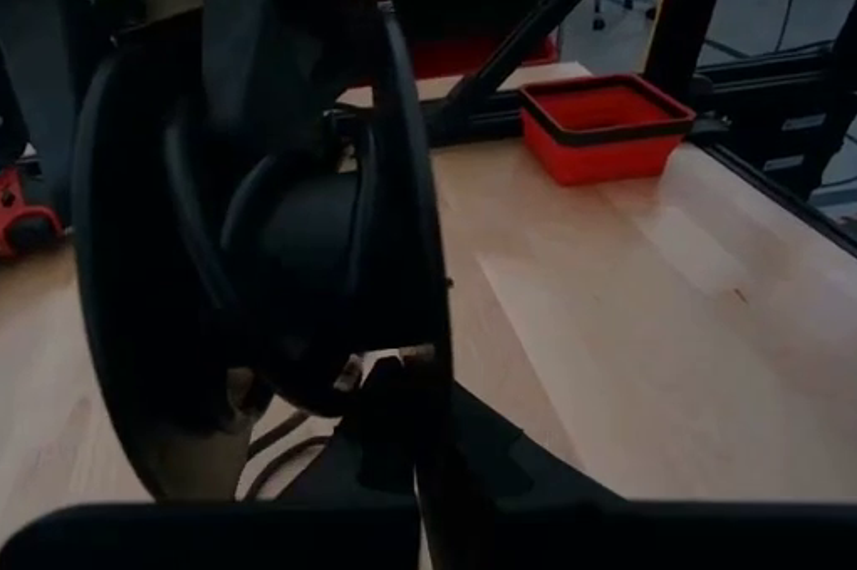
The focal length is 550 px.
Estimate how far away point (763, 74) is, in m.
0.558
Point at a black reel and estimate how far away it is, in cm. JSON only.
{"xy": [262, 272], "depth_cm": 9.3}
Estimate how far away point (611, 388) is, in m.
0.298
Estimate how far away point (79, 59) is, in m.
0.091
